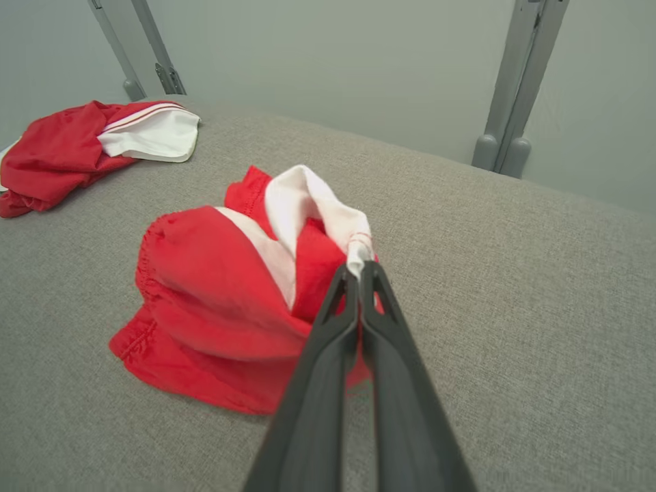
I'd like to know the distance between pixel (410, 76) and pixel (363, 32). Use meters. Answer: 0.120 meters.
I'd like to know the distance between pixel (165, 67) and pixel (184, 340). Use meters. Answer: 1.089 meters.
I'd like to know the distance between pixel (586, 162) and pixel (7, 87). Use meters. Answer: 1.203 meters.
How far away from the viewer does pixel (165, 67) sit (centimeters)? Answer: 101.4 centimeters.
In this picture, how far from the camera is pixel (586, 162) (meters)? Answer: 0.554 meters.
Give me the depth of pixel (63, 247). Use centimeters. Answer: 35.0 centimeters.
